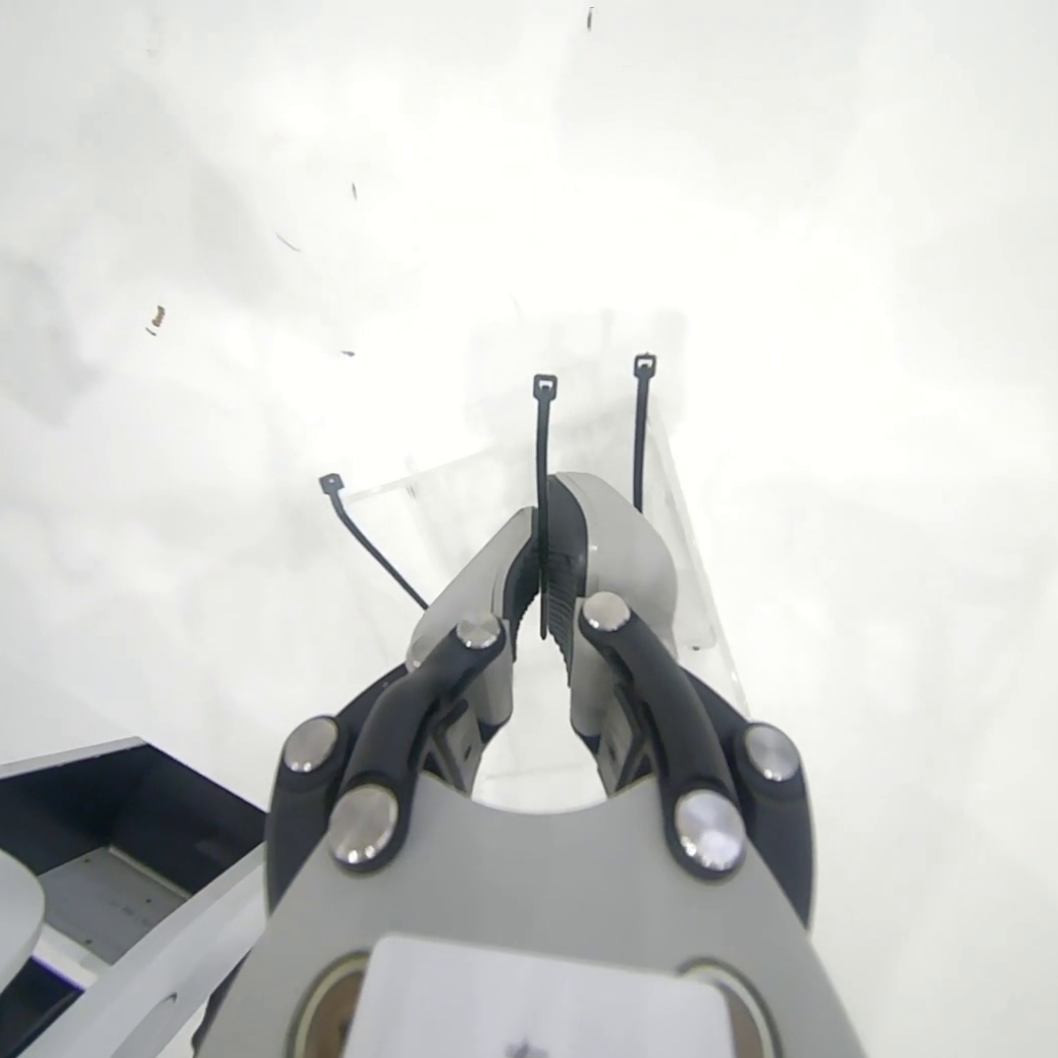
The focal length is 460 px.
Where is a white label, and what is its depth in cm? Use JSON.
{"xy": [440, 1007], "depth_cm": 4.6}
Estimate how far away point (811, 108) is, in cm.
11.1
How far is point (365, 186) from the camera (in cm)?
13.6
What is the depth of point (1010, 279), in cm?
11.2
